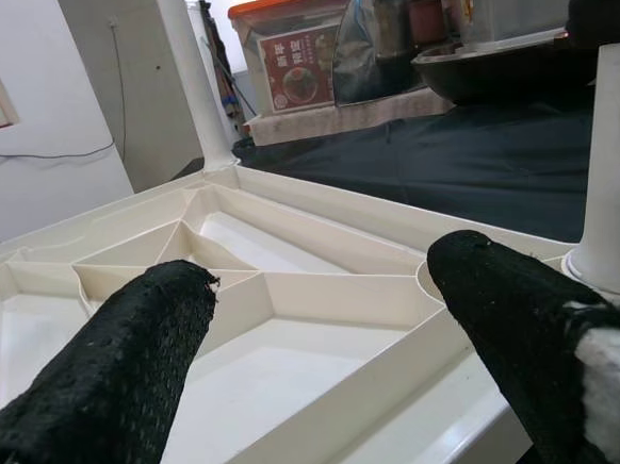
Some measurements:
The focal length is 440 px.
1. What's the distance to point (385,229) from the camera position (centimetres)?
Estimated at 33.8 cm.
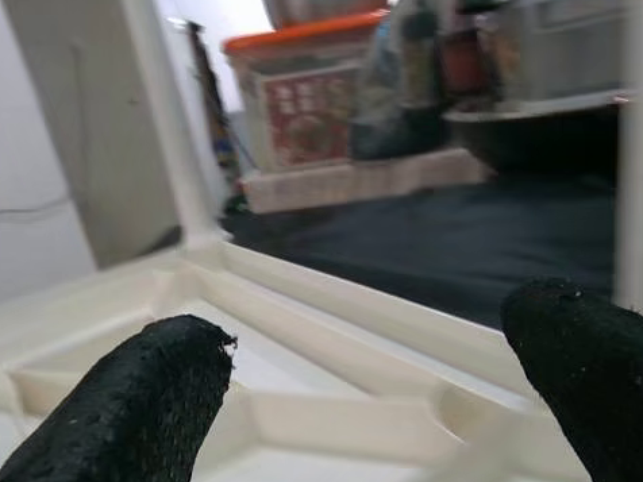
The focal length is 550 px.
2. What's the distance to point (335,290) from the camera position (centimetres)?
Estimated at 41.8 cm.
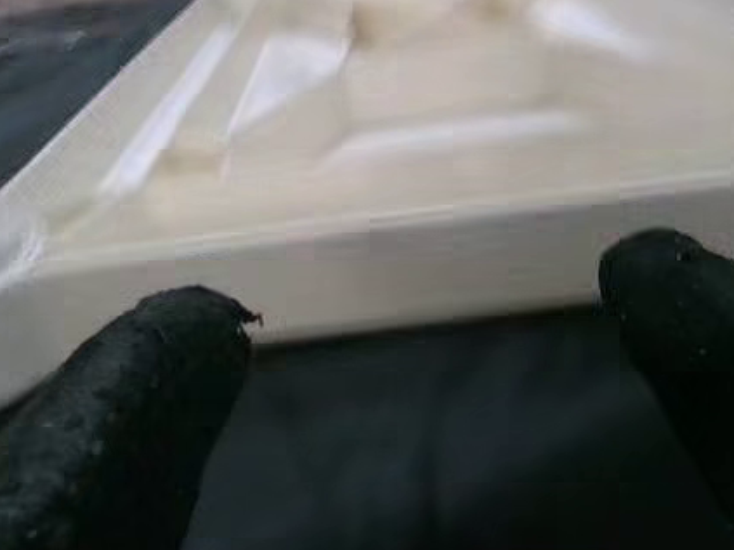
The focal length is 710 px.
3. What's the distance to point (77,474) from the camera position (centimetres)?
Estimated at 6.3 cm.
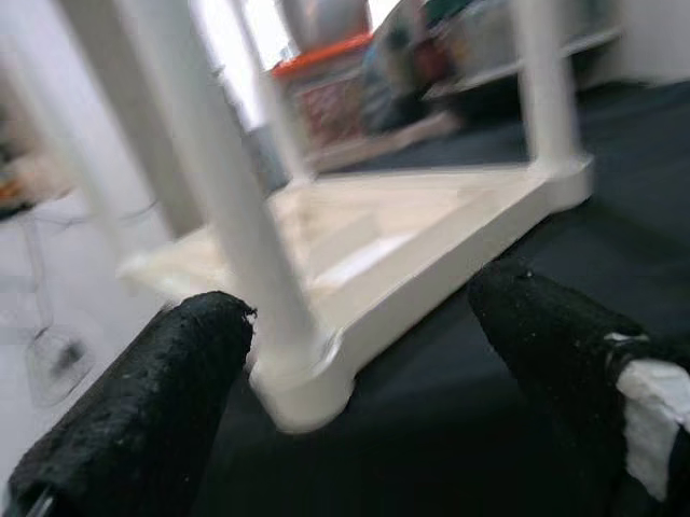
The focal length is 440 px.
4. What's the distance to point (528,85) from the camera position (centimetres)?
Estimated at 42.4 cm.
